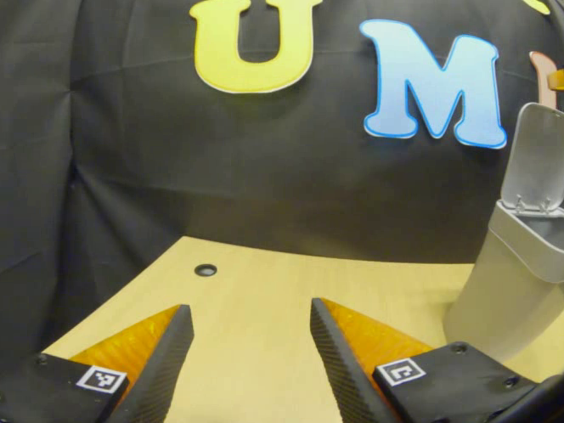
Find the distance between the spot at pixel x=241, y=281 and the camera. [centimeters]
Approx. 65.6 cm.
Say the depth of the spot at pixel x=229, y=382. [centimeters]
Approx. 37.0 cm.
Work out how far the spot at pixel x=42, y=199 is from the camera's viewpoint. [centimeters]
Approx. 64.7 cm.
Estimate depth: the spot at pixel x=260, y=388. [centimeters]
Approx. 36.6 cm.
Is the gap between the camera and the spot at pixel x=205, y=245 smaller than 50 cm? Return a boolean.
False
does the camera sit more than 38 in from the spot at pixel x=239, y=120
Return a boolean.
False
